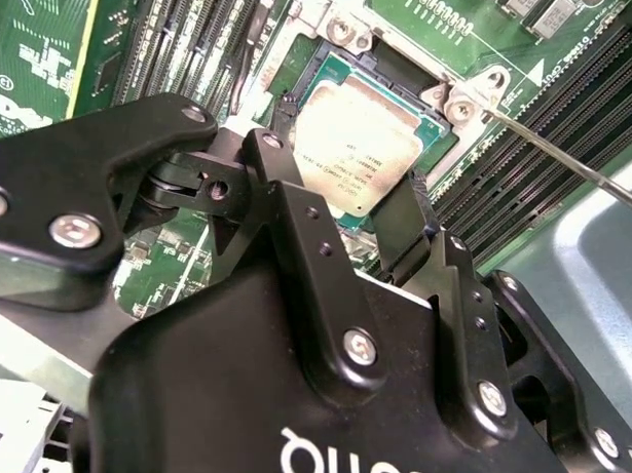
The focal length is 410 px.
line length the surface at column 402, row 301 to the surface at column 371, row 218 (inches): 2.8
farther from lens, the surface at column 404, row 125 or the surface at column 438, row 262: surface at column 404, row 125
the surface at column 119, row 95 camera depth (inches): 5.3
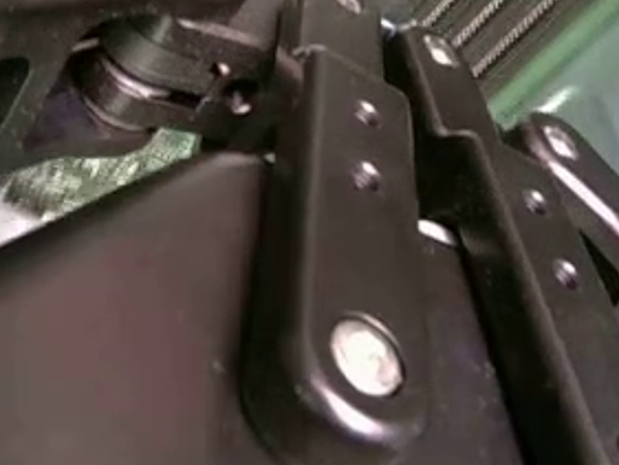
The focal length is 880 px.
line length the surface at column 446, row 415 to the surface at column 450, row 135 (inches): 1.7
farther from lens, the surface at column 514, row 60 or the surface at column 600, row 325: surface at column 514, row 60
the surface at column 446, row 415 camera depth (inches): 3.2
